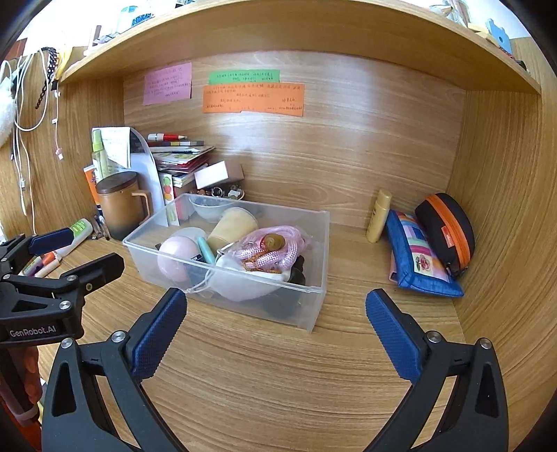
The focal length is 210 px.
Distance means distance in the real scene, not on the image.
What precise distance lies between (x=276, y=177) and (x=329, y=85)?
0.212 meters

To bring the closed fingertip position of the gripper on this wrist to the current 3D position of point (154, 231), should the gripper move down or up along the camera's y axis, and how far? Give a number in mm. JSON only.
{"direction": "up", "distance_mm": 37}

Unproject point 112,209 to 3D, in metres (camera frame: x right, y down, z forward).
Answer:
(-0.291, -0.039, 0.306)

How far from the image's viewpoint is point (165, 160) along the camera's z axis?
33.4 cm

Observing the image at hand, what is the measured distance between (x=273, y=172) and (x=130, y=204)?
11.20 inches

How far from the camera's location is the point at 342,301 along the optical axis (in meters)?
0.272

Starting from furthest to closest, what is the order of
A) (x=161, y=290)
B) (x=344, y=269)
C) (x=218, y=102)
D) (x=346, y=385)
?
(x=218, y=102)
(x=344, y=269)
(x=161, y=290)
(x=346, y=385)

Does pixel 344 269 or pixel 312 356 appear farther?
pixel 344 269

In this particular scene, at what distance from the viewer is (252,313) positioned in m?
0.241

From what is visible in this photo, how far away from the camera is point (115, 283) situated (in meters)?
0.259

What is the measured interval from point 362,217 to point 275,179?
0.196 metres

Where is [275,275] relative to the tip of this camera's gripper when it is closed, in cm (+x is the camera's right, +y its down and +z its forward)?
(-0.1, 0.6, 7.8)

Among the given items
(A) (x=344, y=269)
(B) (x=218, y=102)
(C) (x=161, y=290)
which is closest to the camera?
(C) (x=161, y=290)

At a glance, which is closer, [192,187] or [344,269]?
[344,269]

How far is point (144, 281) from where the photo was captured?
273 millimetres

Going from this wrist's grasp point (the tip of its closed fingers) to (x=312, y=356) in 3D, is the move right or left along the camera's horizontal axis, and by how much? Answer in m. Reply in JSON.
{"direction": "right", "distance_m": 0.040}

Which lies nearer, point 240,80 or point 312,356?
point 312,356

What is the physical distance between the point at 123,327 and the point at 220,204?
245 mm

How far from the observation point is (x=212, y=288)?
9.15 inches

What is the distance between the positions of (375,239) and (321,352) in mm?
257

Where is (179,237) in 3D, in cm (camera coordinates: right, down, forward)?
(-13.0, 0.8, 27.2)

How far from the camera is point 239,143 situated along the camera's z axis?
0.405 metres

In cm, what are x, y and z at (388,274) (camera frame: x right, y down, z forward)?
(18.8, 7.1, 31.8)

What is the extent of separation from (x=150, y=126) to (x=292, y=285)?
49.9cm

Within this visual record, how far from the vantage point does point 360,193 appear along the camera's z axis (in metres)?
0.398

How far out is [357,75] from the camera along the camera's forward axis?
0.924 ft

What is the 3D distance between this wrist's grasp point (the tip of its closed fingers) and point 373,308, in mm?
59
